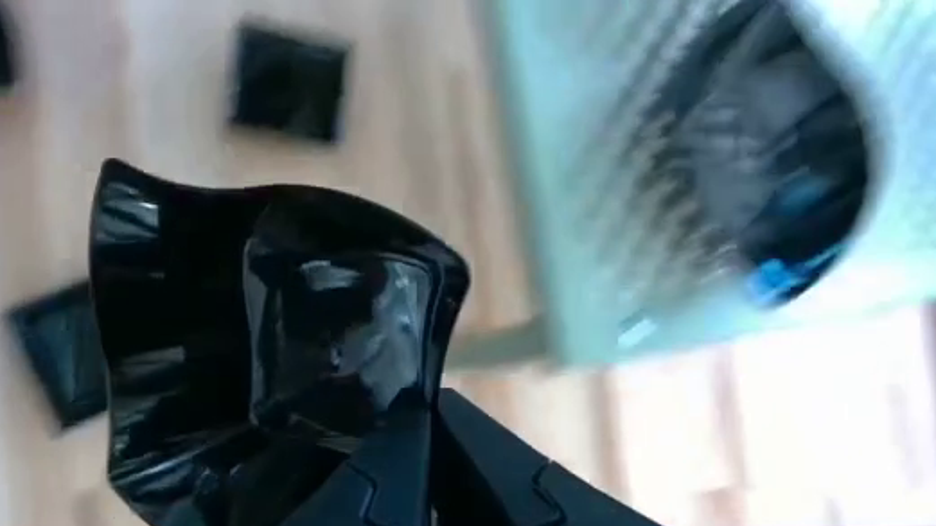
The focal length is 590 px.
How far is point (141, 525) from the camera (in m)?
0.283
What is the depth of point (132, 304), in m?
0.129
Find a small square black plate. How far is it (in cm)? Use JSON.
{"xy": [290, 69], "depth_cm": 31.7}
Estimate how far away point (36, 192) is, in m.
0.285
